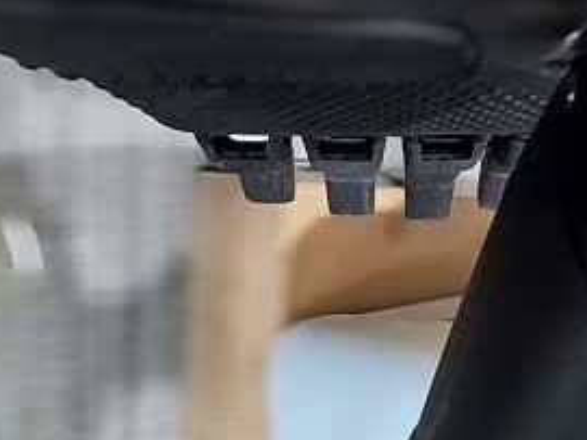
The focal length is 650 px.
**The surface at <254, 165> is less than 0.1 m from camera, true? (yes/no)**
no

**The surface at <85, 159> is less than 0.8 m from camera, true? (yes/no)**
yes

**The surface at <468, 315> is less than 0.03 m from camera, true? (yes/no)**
no

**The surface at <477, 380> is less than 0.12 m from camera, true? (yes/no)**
yes

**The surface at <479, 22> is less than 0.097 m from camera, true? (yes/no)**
yes

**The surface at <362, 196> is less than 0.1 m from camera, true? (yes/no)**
no

